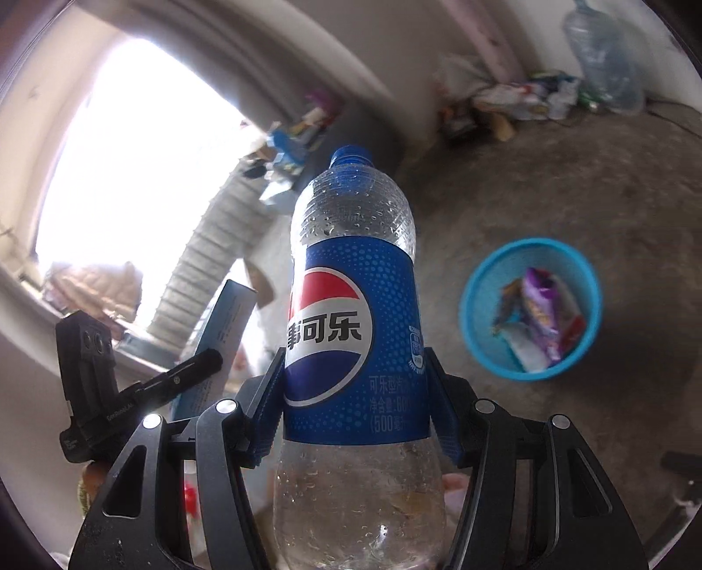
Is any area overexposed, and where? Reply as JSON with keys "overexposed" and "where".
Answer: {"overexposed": true, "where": "upper left"}
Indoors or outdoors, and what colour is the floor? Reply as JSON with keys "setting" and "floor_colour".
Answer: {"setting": "indoors", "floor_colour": "greyish brown"}
Tell me if the empty Pepsi bottle at (351, 316) is nearer to the camera than 0.2 meters. (Y/N)
Answer: Y
Estimate how far from the lens the spot at pixel (300, 211) is.
Answer: Depth: 0.133 meters.
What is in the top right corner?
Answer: A large clear plastic water jug
What distance separates the blue trash basket at (483, 272) from the camera?
Answer: About 0.456 meters.
